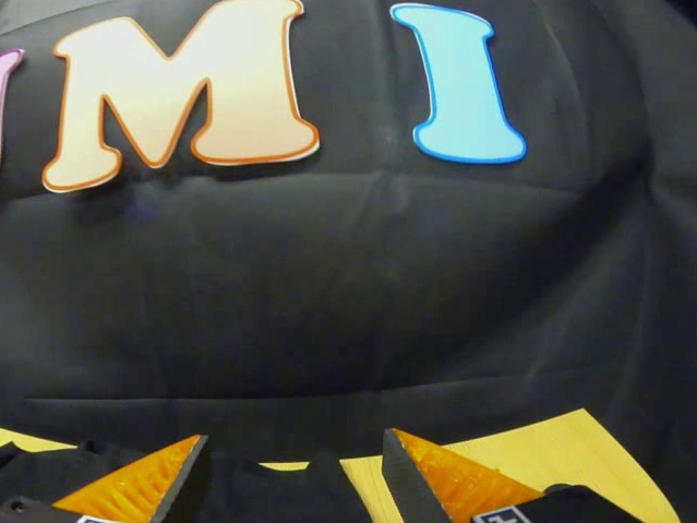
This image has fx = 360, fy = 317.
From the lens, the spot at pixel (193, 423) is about 44.8 centimetres away.
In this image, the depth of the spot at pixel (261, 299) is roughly 43.8 centimetres.
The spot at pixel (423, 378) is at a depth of 51.2 centimetres.
